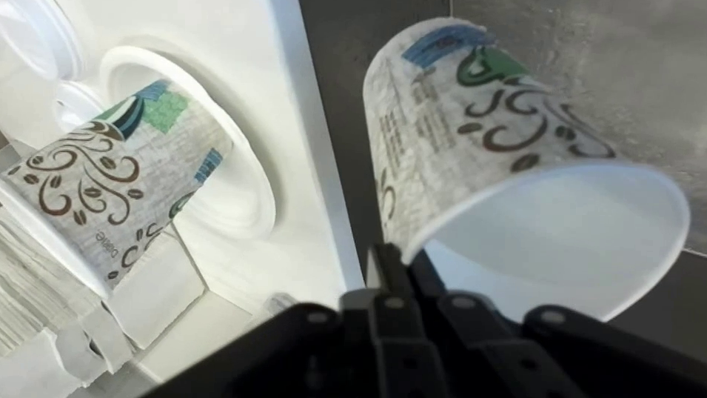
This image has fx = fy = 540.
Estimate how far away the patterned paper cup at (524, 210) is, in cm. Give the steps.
Real size ≈ 12.9 cm
Endpoints: (364, 82), (636, 299)
Apparent size = sqrt((636 - 364)^2 + (299 - 82)^2) = 348 px
Depth = focal length * real size / apparent size = 540 * 12.9 / 348 = 20.0 cm
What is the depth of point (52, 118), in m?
0.514
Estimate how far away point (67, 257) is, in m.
0.268
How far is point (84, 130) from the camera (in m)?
0.285
